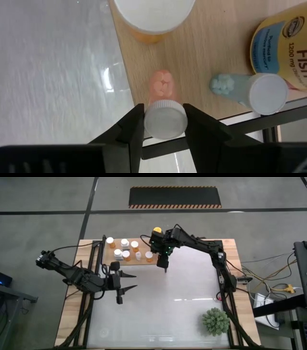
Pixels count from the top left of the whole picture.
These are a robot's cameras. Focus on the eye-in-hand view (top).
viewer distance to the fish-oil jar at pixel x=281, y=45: 12.0 centimeters
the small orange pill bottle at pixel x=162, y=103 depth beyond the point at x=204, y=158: 2.3 centimeters
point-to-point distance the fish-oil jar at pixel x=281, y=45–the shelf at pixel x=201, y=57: 6.6 centimeters
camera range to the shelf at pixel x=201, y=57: 16.4 centimeters
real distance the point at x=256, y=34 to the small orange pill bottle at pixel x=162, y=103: 12.7 centimeters
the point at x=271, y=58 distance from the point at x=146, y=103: 11.9 centimeters
